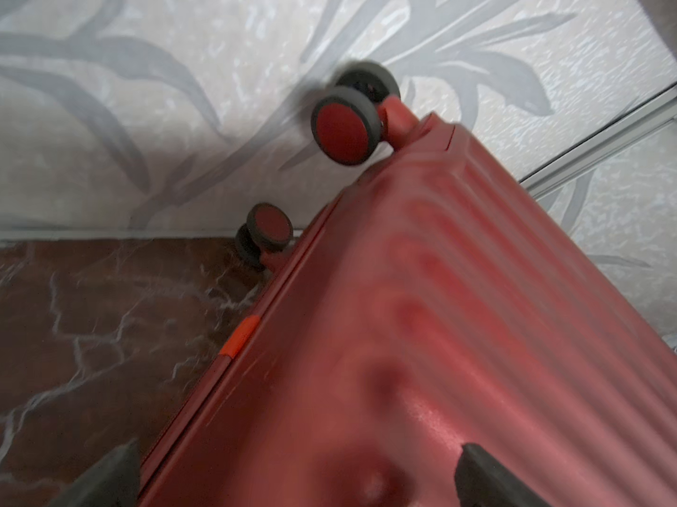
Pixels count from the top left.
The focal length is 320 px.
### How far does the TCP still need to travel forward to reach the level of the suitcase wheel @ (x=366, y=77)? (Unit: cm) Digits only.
23.0

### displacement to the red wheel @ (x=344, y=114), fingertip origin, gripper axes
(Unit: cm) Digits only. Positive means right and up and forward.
[3.6, 8.5, 20.2]

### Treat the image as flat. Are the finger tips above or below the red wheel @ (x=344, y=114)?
below

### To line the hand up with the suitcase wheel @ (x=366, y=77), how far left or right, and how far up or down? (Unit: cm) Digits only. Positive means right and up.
[5.5, 10.9]

